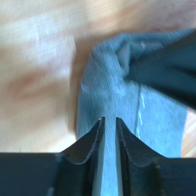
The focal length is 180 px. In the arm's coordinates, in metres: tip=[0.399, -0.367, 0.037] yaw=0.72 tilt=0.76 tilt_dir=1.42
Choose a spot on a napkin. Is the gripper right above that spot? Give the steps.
Napkin: at (114, 98)
Where the gripper would land: (104, 117)
Offset right in the image ≈ 0.010 m
Offset up in the image ≈ 0.016 m
Image right, in the arm's axes = (cos(yaw), sin(yaw)) = (cos(0.72), sin(0.72)) = (0.752, 0.659)
Image up, in the arm's axes = (-sin(yaw), cos(yaw)) = (-0.659, 0.752)
Move = offset right × image right + offset up × image up = 0.010 × (0.752, 0.659) + 0.016 × (-0.659, 0.752) = (-0.003, 0.019) m
Goal = tip + move = (0.399, -0.367) + (-0.003, 0.019) = (0.396, -0.348) m
Distance to move = √((-0.003)² + 0.019²) = 0.019 m
Lined up (within 0.02 m)? 0.019 < 0.02, so yes
